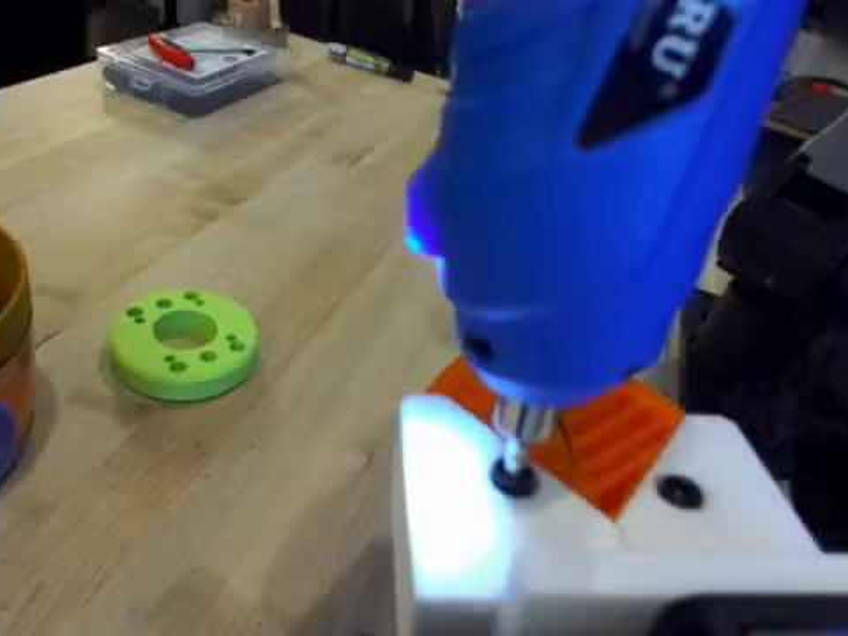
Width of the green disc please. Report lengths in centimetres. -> 8.4
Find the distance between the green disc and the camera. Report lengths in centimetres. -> 41.1
